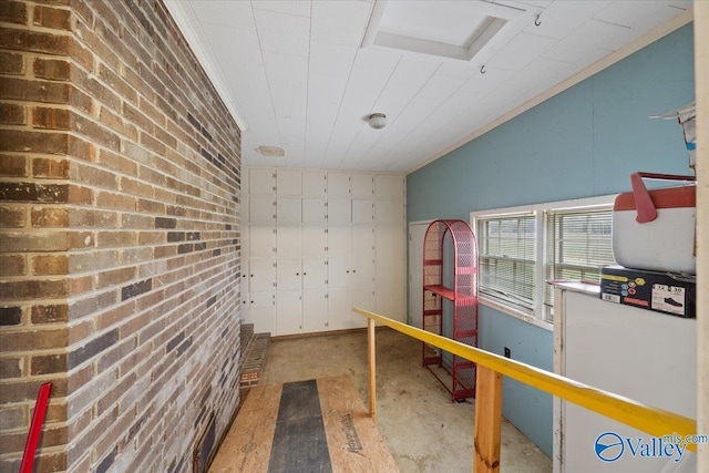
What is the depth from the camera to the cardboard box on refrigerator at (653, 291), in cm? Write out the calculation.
Opposite edges: (599, 284), (696, 297)
True size across the line of sight ≈ 37.4 cm
Apparent size = √((696 - 599)² + (297 - 284)²) = 98 px
Focal length ≈ 260 px
Distance = focal length × true size / apparent size = 260 × 37.4 / 98 = 99.2 cm
